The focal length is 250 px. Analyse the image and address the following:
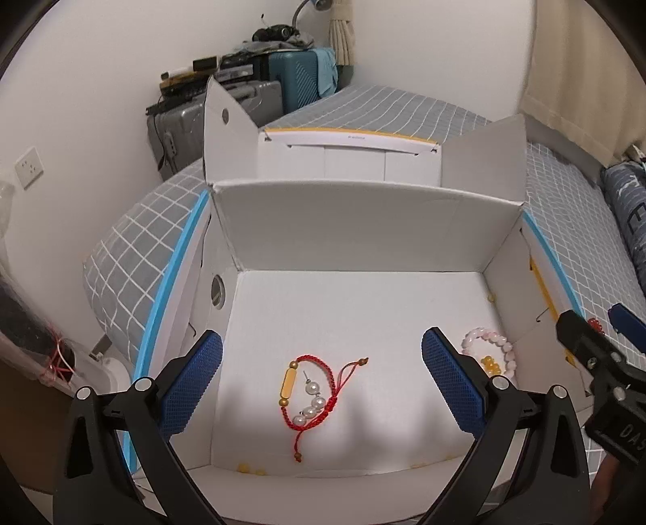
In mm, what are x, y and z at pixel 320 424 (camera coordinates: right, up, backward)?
(0, -138, -184)

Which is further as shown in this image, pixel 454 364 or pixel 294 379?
pixel 294 379

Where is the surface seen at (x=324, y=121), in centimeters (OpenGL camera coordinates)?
(0.9, 46.3, -70.5)

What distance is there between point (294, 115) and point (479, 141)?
637 mm

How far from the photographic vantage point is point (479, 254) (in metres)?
0.265

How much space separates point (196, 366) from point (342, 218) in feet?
0.597

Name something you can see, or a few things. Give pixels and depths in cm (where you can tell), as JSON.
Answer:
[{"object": "open white box", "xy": [363, 226], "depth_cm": 23.7}, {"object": "pink bead bracelet", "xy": [491, 347]}, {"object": "box lid", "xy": [347, 158], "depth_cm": 40.5}, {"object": "red cord bracelet", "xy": [311, 398]}]

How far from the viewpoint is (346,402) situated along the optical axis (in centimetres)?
19.7

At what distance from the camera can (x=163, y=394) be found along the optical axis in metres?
0.060

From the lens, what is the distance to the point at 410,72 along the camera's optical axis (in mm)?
857

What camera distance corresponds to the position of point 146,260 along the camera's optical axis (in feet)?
0.953

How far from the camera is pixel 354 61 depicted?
899 mm

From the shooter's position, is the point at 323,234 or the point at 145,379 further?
the point at 323,234

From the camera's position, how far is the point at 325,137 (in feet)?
1.292

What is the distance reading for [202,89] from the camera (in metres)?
0.582

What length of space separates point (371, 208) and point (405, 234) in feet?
0.170

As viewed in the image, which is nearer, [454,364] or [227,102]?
[454,364]

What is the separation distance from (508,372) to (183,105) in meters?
0.899
